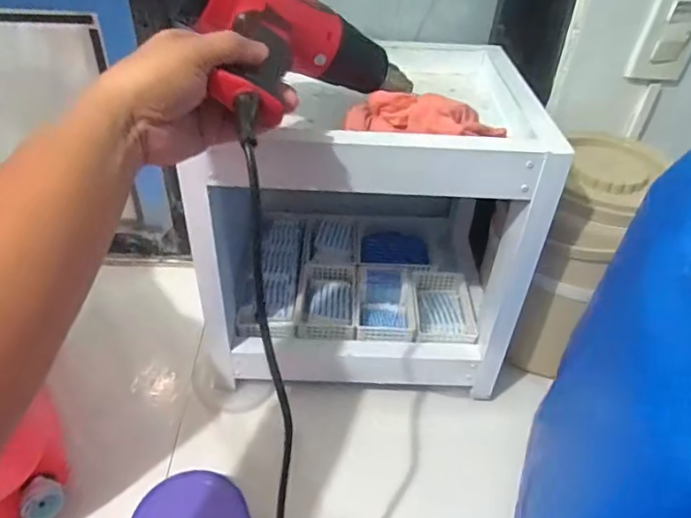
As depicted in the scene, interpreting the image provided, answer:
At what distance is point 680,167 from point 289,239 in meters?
0.510

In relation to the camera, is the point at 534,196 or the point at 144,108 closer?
the point at 144,108

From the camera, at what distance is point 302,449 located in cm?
62.3

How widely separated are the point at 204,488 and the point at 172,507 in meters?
0.034

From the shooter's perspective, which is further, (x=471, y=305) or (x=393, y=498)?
(x=471, y=305)

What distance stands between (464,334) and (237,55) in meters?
0.453

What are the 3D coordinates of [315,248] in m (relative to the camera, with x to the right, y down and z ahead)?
(-0.045, -0.015, 0.779)

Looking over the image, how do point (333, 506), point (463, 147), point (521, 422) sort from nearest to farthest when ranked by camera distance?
point (463, 147) < point (333, 506) < point (521, 422)

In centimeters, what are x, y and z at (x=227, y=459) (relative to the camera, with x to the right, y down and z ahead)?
(-13.7, 23.3, 60.8)

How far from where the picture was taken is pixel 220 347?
0.614 m

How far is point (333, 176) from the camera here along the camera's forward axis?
1.577 feet

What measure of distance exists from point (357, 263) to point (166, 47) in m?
0.451

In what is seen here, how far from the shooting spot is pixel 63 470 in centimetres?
55.6

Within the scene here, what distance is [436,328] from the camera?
2.256 ft

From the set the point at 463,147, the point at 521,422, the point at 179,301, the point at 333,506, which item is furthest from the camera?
the point at 179,301

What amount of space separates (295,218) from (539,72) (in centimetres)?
40.9

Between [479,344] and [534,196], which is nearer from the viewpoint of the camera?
[534,196]

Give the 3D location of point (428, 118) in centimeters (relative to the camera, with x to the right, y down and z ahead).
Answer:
(7.7, -13.1, 48.6)

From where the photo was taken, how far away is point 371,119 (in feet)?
1.788

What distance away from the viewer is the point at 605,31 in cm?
63.9

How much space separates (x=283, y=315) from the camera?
67.0 cm

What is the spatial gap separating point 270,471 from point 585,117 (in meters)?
0.610

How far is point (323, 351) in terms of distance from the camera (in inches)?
25.62
